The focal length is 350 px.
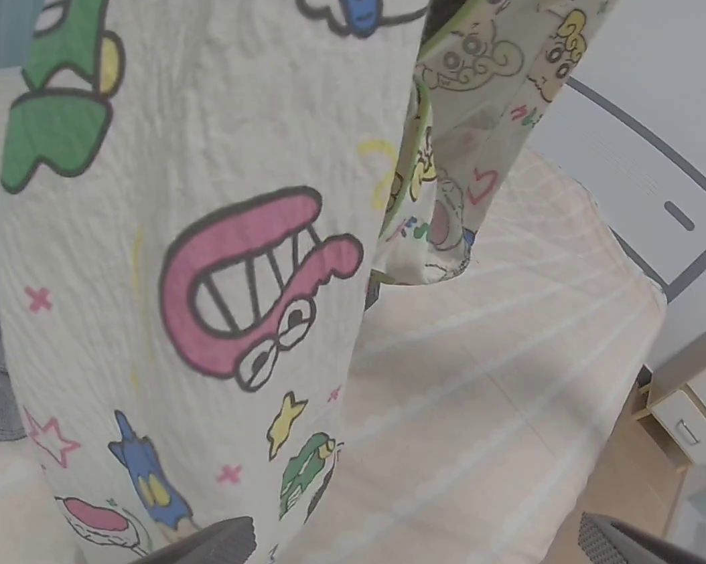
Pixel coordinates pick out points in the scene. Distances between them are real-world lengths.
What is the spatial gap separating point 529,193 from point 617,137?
2.036 ft

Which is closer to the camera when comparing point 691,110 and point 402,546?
point 402,546

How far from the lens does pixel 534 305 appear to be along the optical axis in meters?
0.556

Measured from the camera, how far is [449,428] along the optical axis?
0.312 m

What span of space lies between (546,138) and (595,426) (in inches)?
57.01

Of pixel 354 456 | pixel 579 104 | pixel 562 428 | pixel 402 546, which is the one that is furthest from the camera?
pixel 579 104

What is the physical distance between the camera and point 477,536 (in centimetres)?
23.1

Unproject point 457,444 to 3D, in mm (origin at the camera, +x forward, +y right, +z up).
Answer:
(301, 99, -157)

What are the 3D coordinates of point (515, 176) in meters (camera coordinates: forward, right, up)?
(1.101, 0.538, 0.378)

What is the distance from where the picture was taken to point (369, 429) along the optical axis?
0.289 m

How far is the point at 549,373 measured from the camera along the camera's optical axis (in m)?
0.433

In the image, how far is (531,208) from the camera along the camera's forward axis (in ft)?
3.078

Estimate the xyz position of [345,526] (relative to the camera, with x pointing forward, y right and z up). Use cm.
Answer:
(21.7, -1.2, -17.9)

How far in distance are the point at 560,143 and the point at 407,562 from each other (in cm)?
169.1

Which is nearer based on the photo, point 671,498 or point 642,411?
point 671,498

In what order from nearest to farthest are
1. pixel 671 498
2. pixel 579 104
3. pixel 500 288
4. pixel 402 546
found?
pixel 402 546, pixel 500 288, pixel 671 498, pixel 579 104

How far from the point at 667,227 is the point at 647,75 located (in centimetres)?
64.3

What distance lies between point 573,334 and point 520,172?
2.559ft

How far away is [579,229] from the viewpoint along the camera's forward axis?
3.237 feet

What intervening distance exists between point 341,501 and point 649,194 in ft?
5.156

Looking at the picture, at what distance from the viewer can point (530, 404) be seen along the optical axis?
14.68 inches

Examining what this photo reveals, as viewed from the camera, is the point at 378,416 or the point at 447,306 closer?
the point at 378,416

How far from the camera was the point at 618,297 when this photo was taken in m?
0.755
